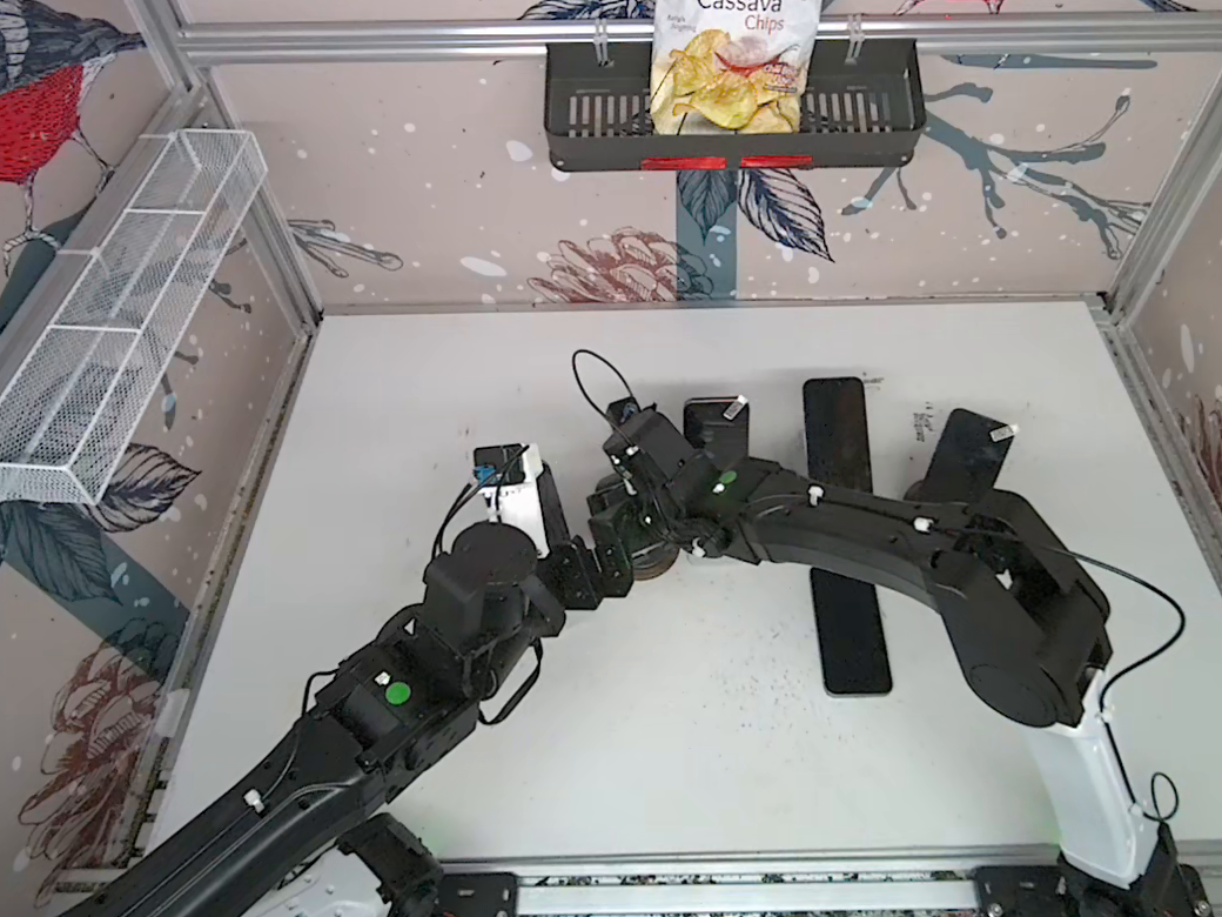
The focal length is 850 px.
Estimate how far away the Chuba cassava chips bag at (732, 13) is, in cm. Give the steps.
Actual size ~ 16.7 cm
Endpoints: (651, 6), (814, 20)
Apparent size = sqrt((814 - 651)**2 + (20 - 6)**2) = 164 px
Depth = focal length * actual size / apparent size = 850 * 16.7 / 164 = 86.6 cm
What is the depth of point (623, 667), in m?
0.889
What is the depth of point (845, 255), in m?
1.230
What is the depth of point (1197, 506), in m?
1.064
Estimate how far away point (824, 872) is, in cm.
77.8
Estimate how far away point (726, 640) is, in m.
0.919
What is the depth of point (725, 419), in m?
0.909
